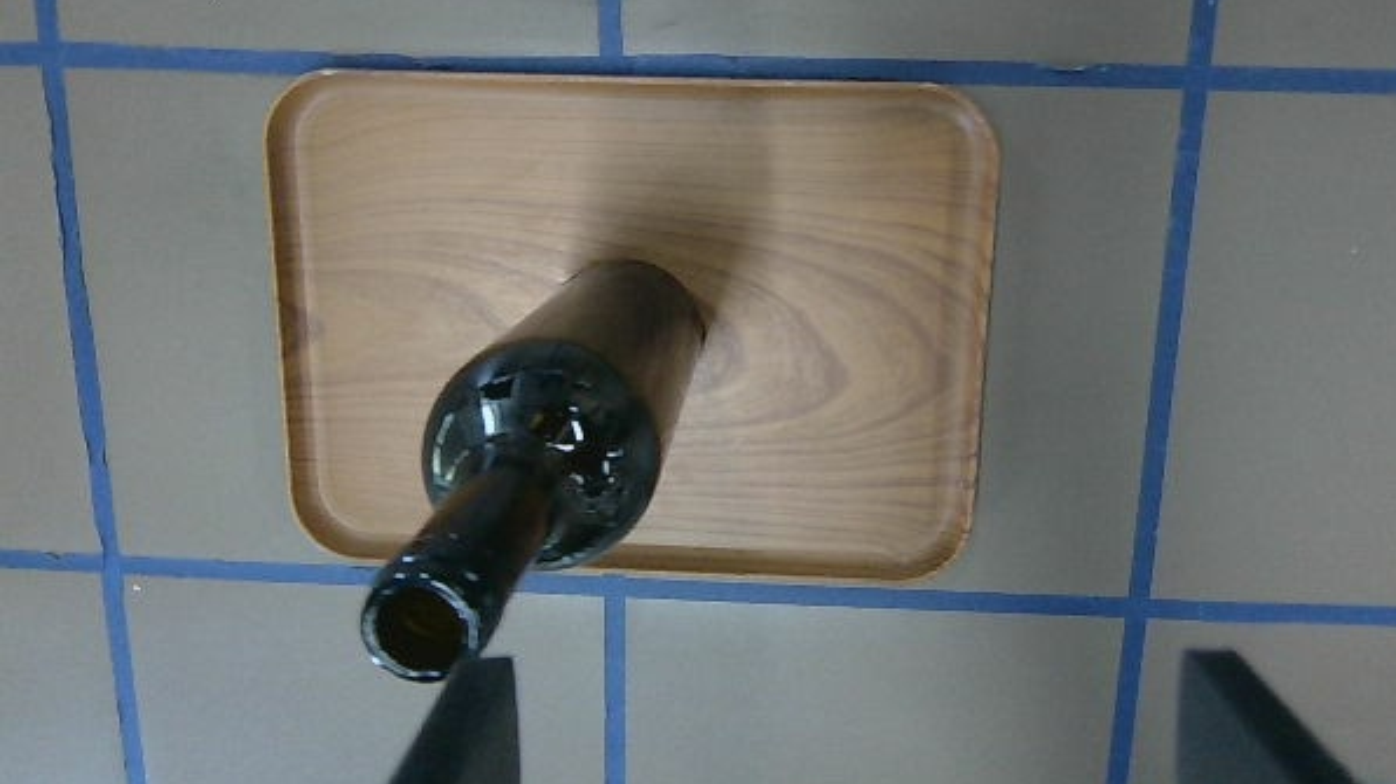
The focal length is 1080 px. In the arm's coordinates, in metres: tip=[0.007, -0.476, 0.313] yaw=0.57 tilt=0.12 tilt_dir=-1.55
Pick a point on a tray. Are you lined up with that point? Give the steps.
Tray: at (825, 211)
Going straight down, the gripper lands at: (828, 276)
Offset right in the image: about -0.001 m
Offset up in the image: about 0.029 m
Image right, in the arm's axes = (cos(yaw), sin(yaw)) = (cos(0.57), sin(0.57)) = (0.842, 0.540)
Image up, in the arm's axes = (-sin(yaw), cos(yaw)) = (-0.540, 0.842)
Move = offset right * image right + offset up * image up = -0.001 * (0.842, 0.540) + 0.029 * (-0.540, 0.842) = (-0.017, 0.024) m
New position = tip + move = (0.007, -0.476) + (-0.017, 0.024) = (-0.010, -0.452) m
Distance to move = sqrt((-0.017)^2 + 0.024^2) = 0.029 m
Lined up (within 0.02 m)? 0.029 >= 0.02, so no
